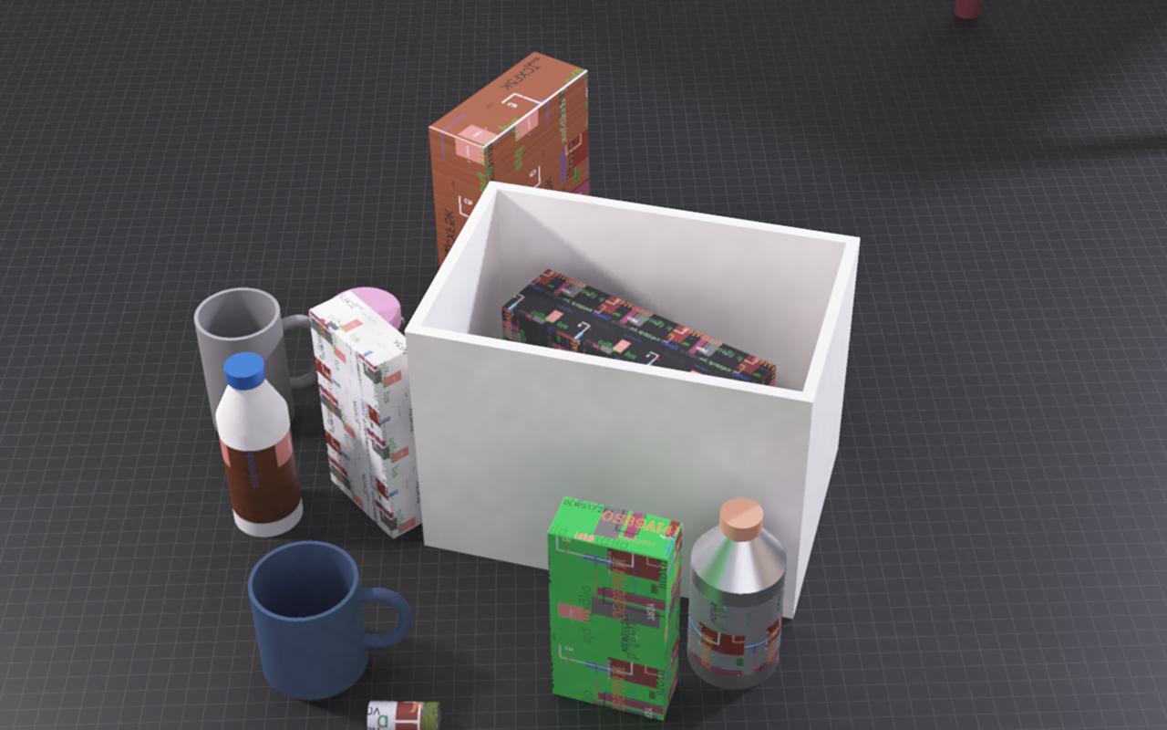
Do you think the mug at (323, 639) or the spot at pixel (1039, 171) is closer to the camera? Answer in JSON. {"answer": "mug at (323, 639)"}
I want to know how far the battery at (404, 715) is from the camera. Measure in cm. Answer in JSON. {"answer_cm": 131}
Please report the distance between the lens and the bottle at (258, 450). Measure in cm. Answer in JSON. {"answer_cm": 142}
